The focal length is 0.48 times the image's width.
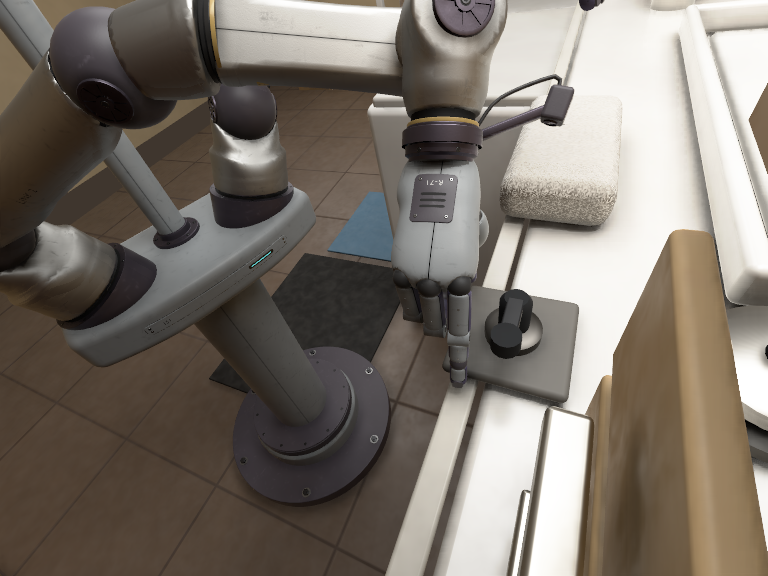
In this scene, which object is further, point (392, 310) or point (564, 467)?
point (392, 310)

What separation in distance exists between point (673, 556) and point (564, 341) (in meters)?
0.276

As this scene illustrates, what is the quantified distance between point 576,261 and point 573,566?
37.5 cm

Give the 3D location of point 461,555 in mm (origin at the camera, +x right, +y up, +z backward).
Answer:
(54, -188, -267)

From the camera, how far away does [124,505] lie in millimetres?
1228

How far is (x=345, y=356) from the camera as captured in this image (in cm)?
141.3

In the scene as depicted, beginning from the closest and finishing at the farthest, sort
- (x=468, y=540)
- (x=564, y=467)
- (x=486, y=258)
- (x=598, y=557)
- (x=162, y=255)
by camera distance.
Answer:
(x=564, y=467)
(x=598, y=557)
(x=468, y=540)
(x=162, y=255)
(x=486, y=258)

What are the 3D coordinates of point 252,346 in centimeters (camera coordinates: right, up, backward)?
(-29.8, -13.3, -86.1)

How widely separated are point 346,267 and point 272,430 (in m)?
0.846

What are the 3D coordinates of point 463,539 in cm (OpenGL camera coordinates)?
(5.7, -18.1, -27.3)

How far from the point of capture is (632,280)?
399 mm

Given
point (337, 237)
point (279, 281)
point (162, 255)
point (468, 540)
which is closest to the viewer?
point (468, 540)

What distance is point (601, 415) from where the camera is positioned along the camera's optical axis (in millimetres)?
210

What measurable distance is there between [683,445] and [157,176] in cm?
345.1

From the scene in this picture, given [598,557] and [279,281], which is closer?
[598,557]

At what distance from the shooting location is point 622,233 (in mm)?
447

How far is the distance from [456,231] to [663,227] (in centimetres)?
31.3

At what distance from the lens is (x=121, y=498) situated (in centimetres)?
124.5

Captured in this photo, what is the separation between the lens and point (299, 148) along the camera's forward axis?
2790 mm

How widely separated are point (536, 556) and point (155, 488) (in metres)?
1.501

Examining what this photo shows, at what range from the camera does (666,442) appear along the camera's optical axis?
0.356ft

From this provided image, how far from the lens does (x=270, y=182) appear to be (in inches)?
27.70

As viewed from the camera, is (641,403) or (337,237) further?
(337,237)
